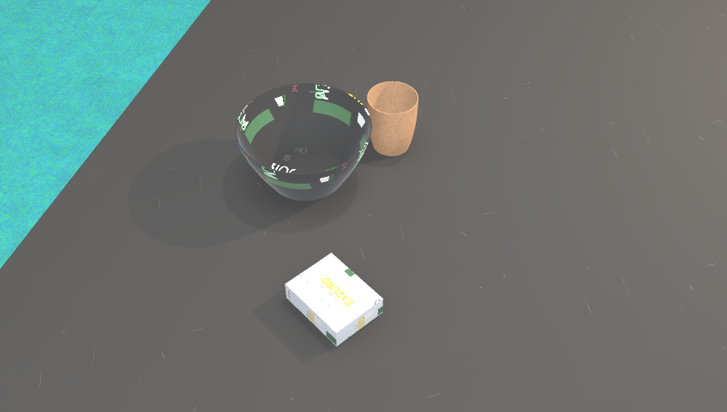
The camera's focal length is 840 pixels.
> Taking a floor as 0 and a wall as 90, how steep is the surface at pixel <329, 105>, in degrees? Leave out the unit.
69
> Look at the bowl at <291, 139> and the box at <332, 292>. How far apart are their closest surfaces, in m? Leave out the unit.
0.08
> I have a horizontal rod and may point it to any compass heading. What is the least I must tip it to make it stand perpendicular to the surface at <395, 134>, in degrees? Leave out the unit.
4
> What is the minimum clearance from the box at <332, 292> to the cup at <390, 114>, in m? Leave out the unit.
0.18
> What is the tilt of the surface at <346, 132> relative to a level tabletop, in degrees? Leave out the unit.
65
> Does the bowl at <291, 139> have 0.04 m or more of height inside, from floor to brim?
yes
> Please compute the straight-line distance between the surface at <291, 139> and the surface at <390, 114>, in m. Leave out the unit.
0.14
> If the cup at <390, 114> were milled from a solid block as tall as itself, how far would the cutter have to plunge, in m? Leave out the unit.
0.07
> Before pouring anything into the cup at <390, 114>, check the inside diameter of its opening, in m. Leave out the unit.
0.06
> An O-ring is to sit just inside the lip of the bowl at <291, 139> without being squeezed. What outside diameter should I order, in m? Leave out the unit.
0.15
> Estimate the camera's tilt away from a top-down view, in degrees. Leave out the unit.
43
